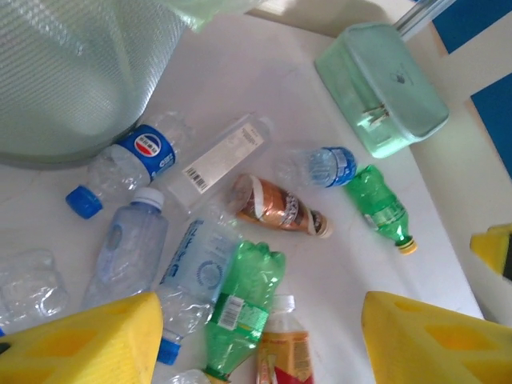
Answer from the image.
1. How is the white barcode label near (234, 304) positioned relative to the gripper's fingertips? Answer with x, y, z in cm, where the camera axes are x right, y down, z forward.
(-2.4, 8.0, 22.6)
